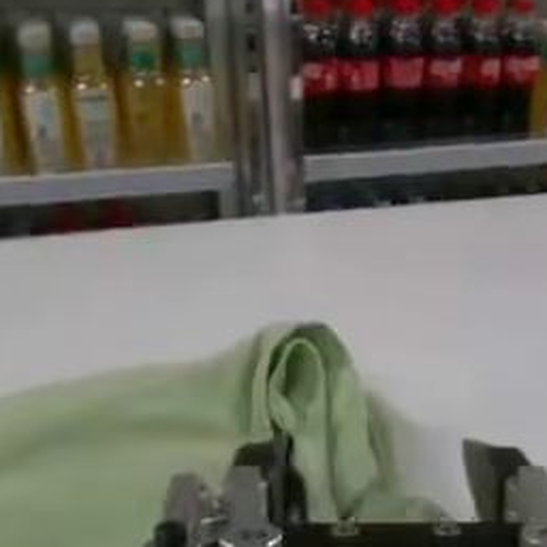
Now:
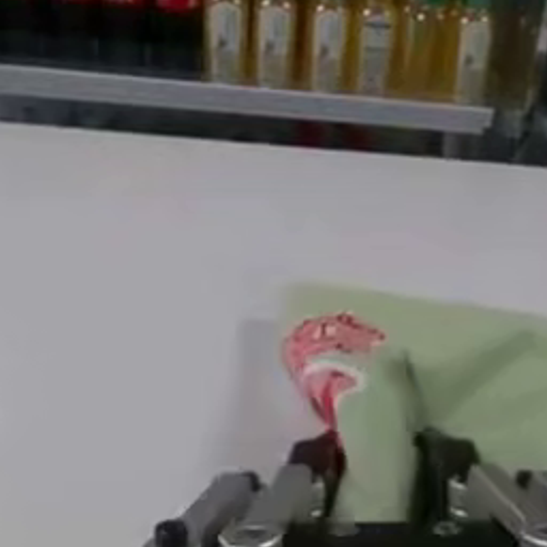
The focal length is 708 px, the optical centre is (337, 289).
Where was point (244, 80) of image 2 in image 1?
out of view
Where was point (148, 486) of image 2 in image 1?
out of view
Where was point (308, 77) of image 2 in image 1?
[32, 161]
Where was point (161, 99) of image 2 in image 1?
out of view
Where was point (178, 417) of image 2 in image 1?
out of view
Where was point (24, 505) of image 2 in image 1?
out of view
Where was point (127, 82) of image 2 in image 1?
out of view
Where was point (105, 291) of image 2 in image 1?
out of view
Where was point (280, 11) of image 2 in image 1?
out of view
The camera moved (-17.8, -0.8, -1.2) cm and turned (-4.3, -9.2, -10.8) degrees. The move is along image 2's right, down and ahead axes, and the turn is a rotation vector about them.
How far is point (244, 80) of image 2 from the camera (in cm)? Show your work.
Same point in image 1: out of view, so can't triangulate
Depth by eye ≈ 103.6 cm
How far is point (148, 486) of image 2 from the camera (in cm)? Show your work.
Same point in image 1: out of view, so can't triangulate
Depth by eye ≈ 21.6 cm
